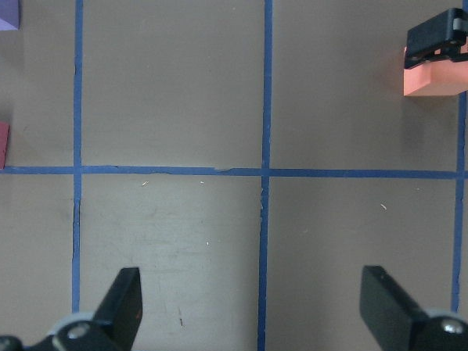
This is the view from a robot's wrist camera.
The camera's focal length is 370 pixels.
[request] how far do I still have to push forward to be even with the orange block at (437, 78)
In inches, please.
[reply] 10.2 in.
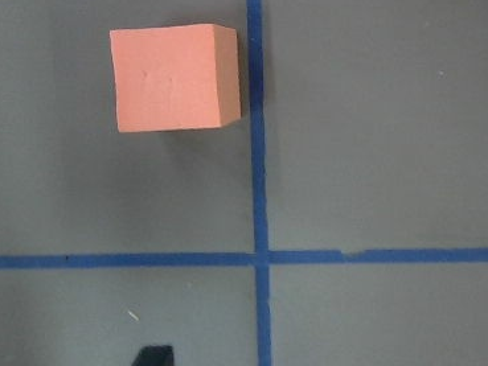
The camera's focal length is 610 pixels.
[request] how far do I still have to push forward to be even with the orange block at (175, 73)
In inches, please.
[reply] 7.6 in.
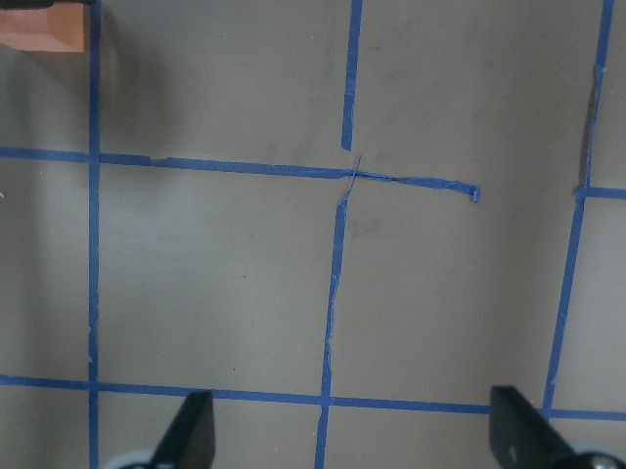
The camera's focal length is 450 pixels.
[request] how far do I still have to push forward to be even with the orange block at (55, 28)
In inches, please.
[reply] 9.2 in.
